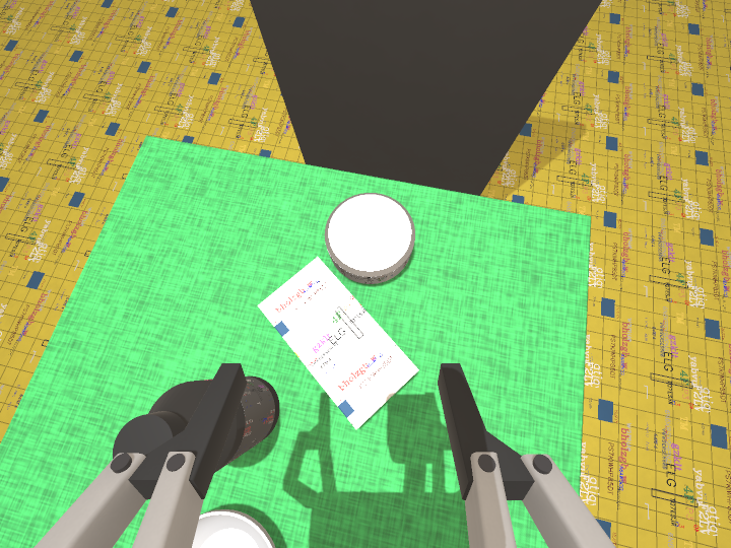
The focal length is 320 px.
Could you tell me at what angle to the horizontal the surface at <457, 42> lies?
90°

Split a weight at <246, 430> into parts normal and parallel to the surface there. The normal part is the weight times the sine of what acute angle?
0°

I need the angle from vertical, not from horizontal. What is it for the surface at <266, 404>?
0°

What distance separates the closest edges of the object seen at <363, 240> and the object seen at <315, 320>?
0.8 cm

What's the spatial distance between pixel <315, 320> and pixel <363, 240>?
8.4 cm

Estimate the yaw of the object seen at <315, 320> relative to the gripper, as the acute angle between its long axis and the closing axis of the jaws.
49°

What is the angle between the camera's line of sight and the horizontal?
74°

